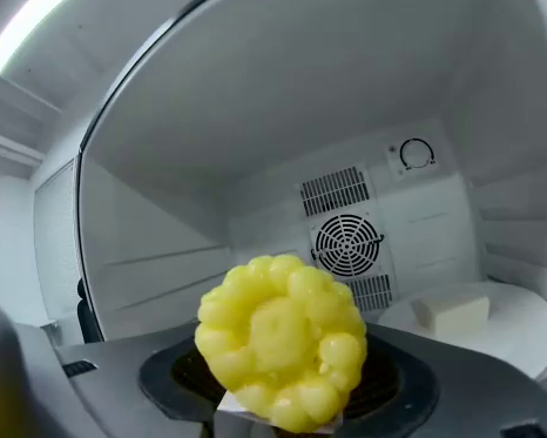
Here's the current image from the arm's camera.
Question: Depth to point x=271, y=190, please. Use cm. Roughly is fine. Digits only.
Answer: 26

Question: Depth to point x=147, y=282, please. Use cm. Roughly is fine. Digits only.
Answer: 15

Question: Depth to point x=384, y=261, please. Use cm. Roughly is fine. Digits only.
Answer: 19

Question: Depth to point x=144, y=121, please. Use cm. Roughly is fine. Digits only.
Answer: 12

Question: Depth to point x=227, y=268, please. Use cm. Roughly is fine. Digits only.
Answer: 26

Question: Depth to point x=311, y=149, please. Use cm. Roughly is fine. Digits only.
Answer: 23

